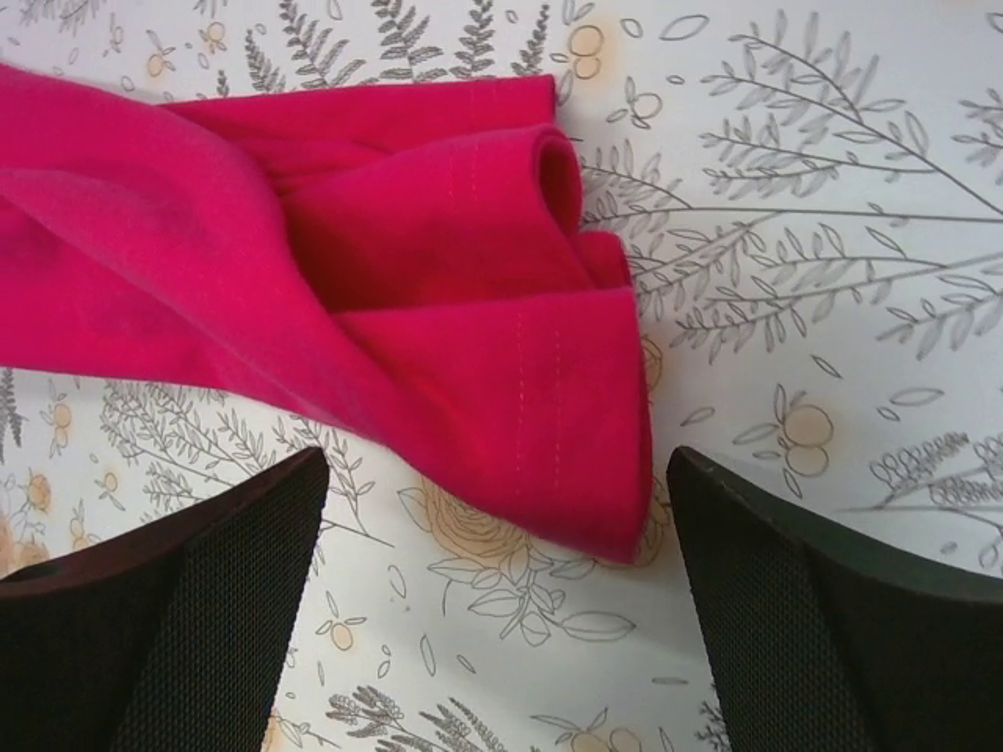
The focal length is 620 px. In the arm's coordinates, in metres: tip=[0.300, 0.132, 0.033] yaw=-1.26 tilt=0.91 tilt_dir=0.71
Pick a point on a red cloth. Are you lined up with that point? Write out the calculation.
Red cloth: at (364, 259)
Where the gripper would land, going straight down: (496, 462)
Gap right in the image ≈ -0.035 m
Gap up in the image ≈ 0.050 m
Image right, in the arm's axes = (cos(yaw), sin(yaw)) = (cos(-1.26), sin(-1.26)) = (0.306, -0.952)
Image up, in the arm's axes = (-sin(yaw), cos(yaw)) = (0.952, 0.306)
Move = gap right * image right + gap up * image up = -0.035 * (0.306, -0.952) + 0.050 * (0.952, 0.306) = (0.037, 0.049) m
New position = tip + move = (0.300, 0.132) + (0.037, 0.049) = (0.337, 0.181) m
Distance to move = sqrt(0.037^2 + 0.049^2) = 0.061 m
Lined up (within 0.02 m)? 0.061 >= 0.02, so no
